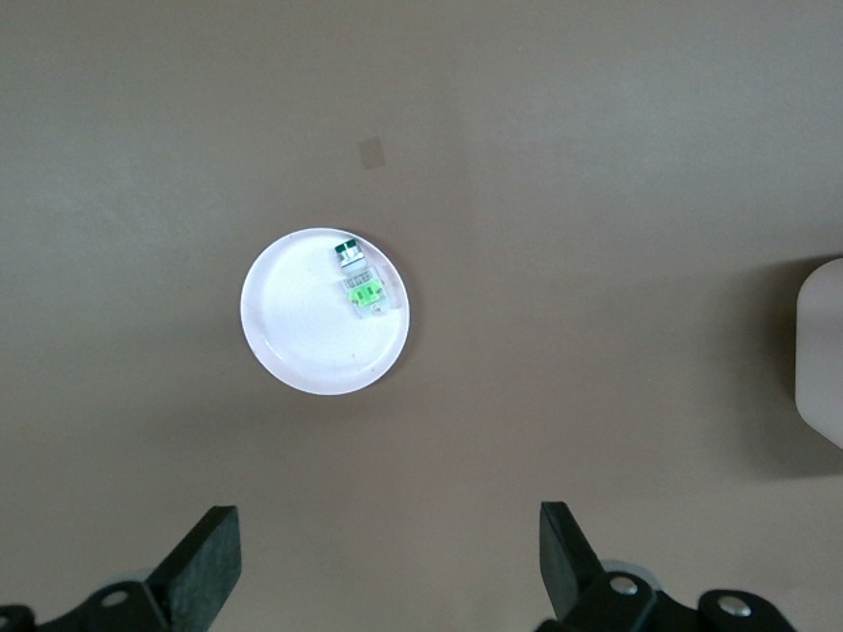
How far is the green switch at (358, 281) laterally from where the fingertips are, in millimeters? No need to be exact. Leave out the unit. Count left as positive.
60
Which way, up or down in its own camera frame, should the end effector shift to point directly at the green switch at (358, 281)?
up
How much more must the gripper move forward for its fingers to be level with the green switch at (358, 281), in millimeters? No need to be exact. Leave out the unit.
380
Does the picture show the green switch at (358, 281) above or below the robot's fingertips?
above
